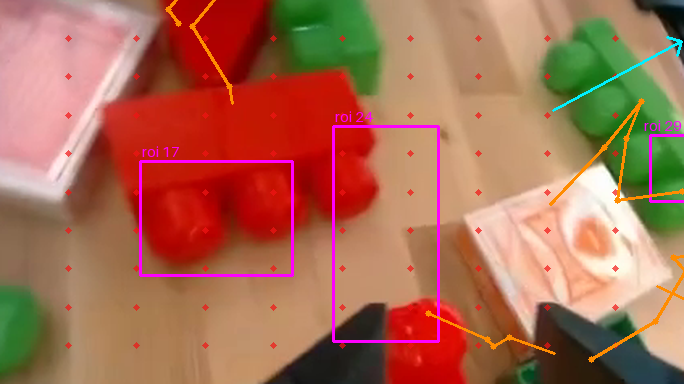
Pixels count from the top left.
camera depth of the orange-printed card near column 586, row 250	10in
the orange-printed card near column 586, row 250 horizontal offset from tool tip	right by 3in
